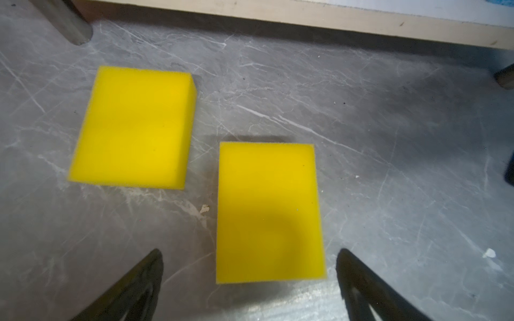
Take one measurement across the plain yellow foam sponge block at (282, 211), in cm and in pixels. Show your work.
Physical size ≈ 7.0 cm
Edge pixels: (218, 213), (319, 211)
Size in the image = √((319 − 218)² + (213 − 211)²) = 101 px
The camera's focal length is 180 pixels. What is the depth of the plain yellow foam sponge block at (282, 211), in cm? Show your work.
Depth = focal length × physical size ÷ size in the image = 180 × 7.0 ÷ 101 = 12.5 cm
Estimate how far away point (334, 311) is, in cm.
13.6
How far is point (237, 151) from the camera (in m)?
0.13
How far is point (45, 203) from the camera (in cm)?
13.7
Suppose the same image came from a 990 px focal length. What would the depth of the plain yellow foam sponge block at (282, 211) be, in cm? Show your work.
Depth = focal length × physical size ÷ size in the image = 990 × 7.0 ÷ 101 = 68.6 cm
